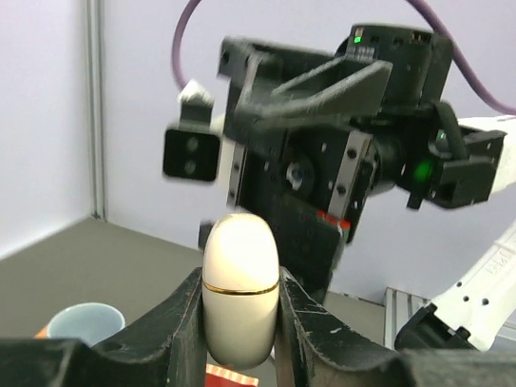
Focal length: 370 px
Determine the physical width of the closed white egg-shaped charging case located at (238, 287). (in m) 0.024
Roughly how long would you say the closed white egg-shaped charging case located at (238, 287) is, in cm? 5.0
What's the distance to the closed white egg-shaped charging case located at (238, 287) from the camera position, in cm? 11.0
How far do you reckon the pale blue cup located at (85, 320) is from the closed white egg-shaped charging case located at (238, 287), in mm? 421
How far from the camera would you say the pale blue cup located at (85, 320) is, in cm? 46.9
